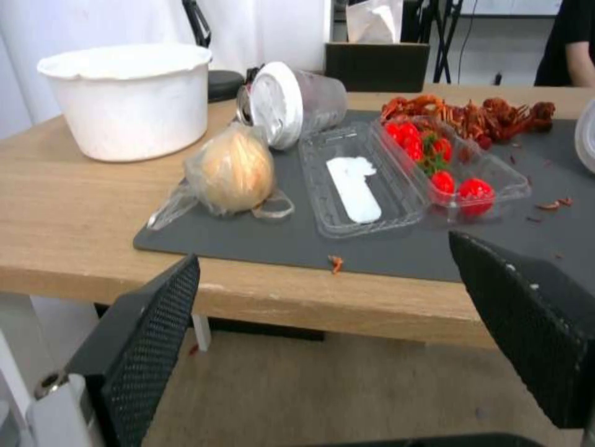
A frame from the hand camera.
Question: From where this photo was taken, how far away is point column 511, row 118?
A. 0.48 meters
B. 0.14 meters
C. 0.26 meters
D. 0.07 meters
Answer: A

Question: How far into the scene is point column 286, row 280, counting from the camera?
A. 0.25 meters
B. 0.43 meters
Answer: A

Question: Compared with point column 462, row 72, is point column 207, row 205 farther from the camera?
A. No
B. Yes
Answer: A

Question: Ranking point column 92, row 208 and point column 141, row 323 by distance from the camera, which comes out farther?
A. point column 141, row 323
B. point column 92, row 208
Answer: B

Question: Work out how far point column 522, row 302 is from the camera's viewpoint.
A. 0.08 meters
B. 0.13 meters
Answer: A

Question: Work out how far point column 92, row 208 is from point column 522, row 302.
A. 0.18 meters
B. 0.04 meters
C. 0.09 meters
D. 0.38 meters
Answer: D

